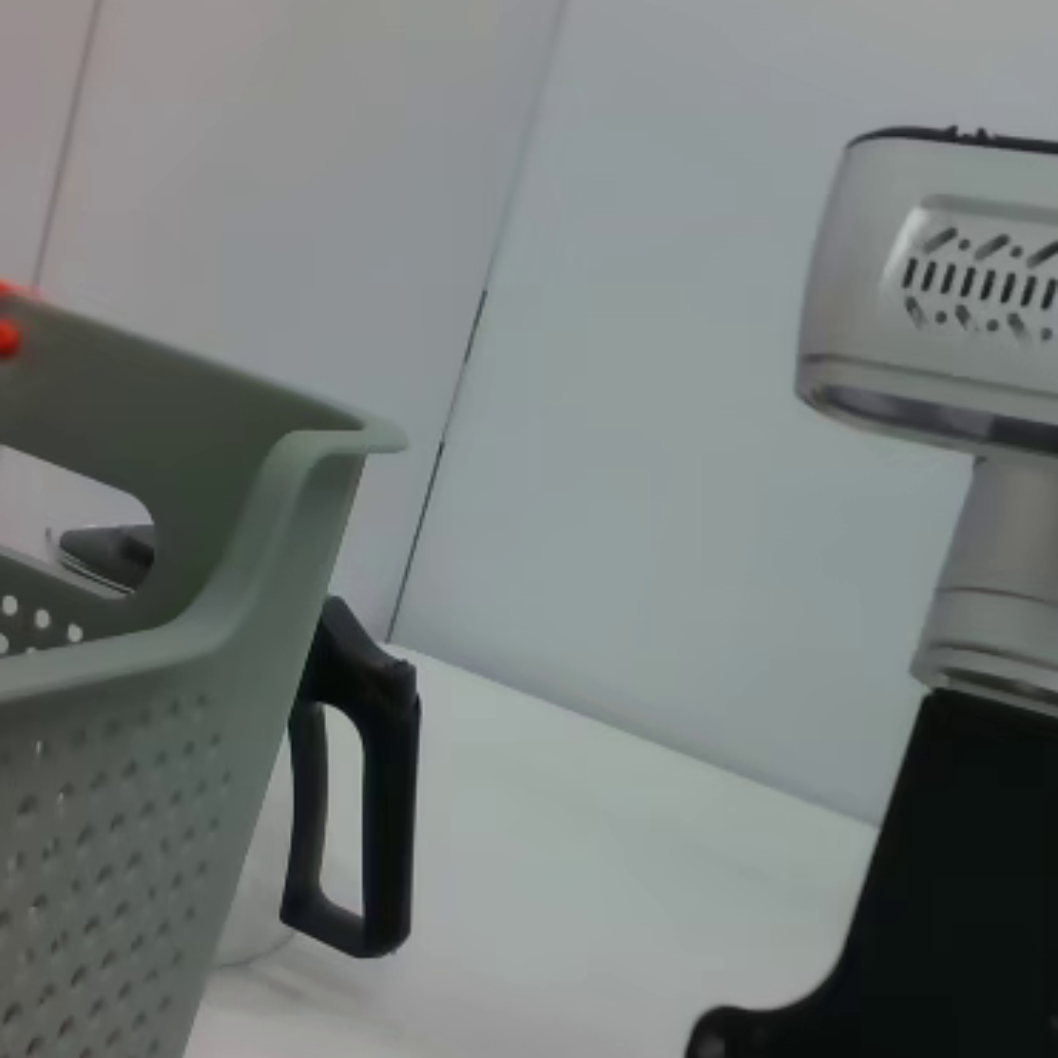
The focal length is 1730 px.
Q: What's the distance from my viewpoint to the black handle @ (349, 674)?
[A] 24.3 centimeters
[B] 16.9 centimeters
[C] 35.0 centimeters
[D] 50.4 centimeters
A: [D]
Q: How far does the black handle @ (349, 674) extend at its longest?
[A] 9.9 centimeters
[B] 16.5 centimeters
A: [A]
